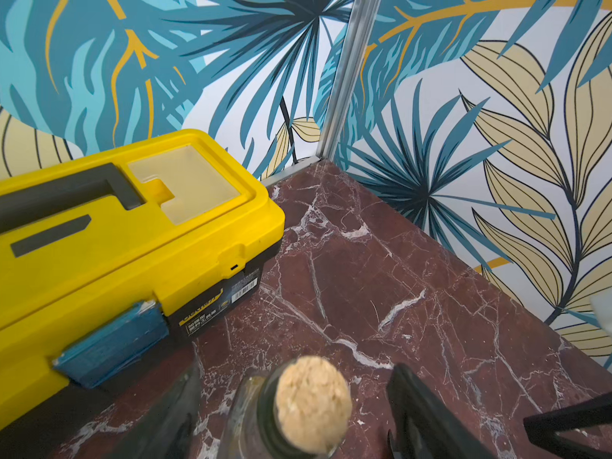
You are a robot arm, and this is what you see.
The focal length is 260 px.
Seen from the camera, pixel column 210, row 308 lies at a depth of 301 mm.
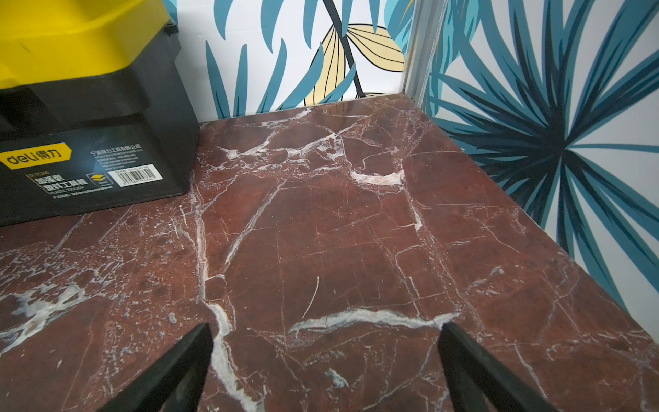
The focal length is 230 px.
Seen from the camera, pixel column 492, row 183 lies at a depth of 270 mm.
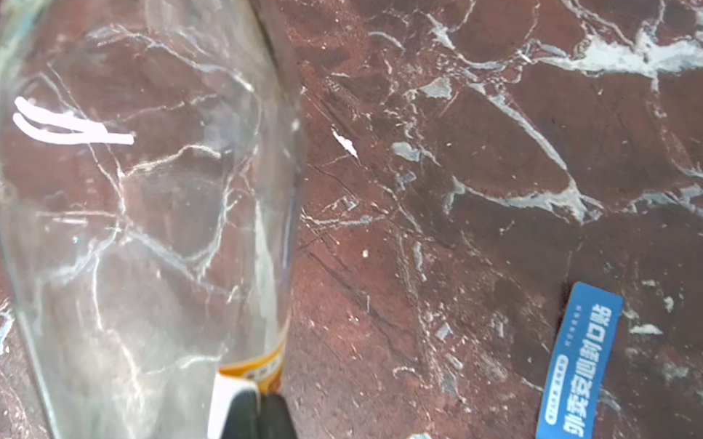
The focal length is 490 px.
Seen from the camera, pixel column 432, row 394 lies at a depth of 233 mm.
